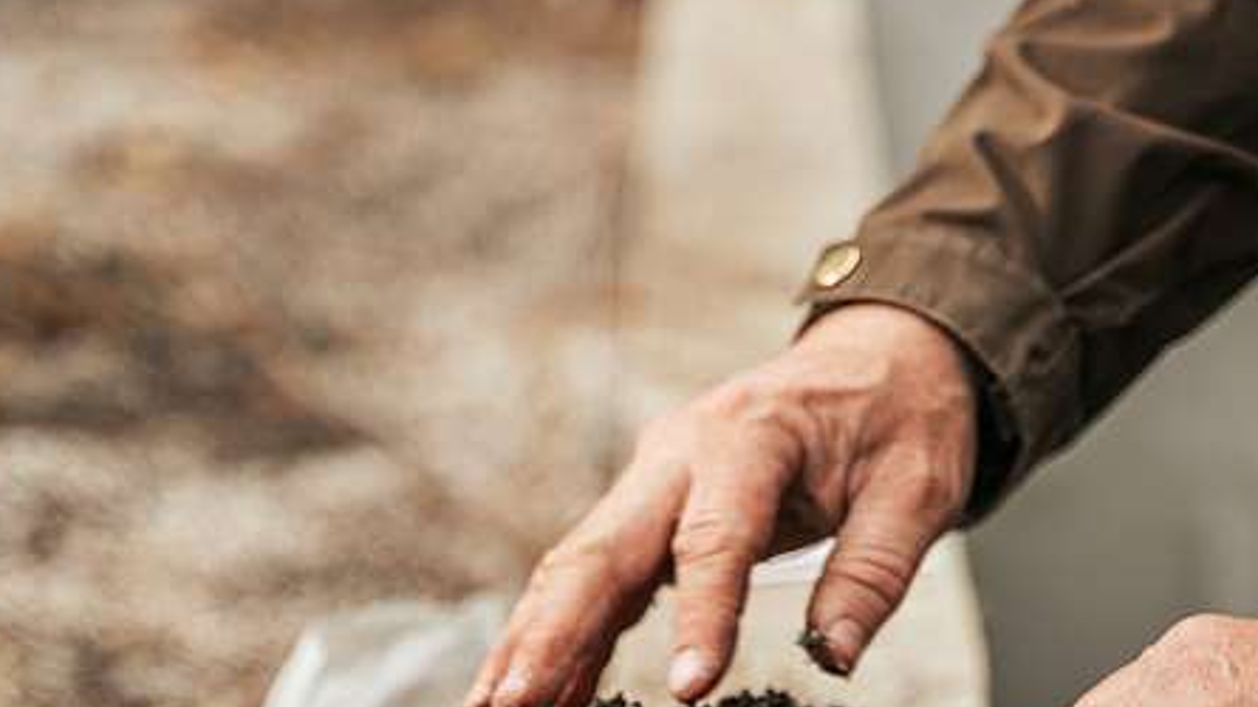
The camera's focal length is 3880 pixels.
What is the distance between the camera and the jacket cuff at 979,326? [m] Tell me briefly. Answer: The camera is 1.29 metres from the jacket cuff at 979,326.
